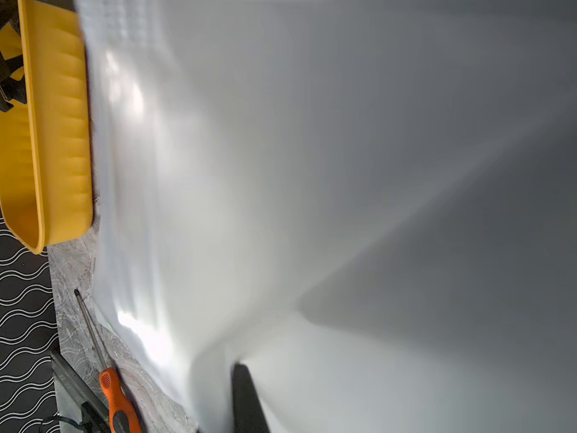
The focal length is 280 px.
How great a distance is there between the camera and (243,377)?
0.274 feet

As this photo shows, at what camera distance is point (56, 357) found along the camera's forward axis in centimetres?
54.1

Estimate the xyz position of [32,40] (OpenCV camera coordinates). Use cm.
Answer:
(-25.2, -16.4, 23.8)

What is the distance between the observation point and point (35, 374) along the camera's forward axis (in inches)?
20.93

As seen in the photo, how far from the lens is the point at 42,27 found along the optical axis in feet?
0.792

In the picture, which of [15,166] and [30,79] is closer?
[30,79]

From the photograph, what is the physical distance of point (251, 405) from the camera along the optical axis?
73 millimetres

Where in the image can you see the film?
(324, 193)

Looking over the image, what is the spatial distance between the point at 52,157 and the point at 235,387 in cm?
33.5

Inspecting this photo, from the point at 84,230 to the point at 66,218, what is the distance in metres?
0.035

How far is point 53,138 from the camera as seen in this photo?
0.890ft

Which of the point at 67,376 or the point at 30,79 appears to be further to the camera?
the point at 67,376

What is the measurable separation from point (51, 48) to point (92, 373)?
1.525 ft

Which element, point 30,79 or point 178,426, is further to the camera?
point 178,426

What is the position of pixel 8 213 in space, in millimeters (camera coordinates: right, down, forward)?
(-463, -5, 389)

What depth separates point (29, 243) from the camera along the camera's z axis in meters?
0.336

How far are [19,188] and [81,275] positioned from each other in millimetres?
187

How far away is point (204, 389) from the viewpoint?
26.0cm
